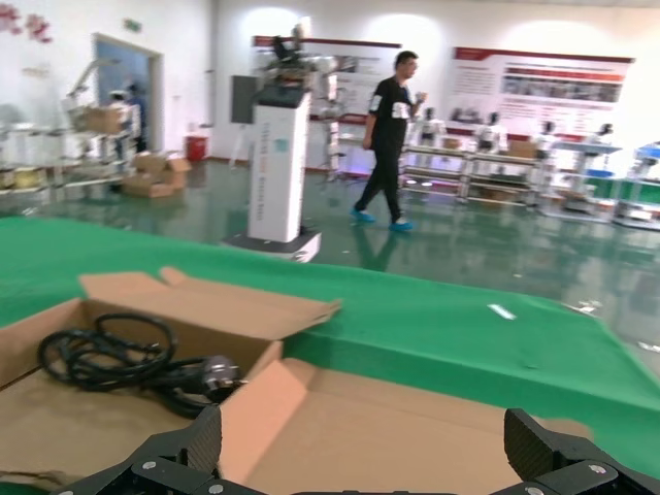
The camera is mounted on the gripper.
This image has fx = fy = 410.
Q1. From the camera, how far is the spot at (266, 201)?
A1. 252cm

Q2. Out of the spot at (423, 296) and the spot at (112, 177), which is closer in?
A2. the spot at (423, 296)

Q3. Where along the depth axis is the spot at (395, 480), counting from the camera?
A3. 32cm

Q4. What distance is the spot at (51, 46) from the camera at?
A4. 445cm

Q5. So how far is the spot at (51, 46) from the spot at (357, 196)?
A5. 391cm

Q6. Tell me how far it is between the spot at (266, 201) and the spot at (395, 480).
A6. 230cm

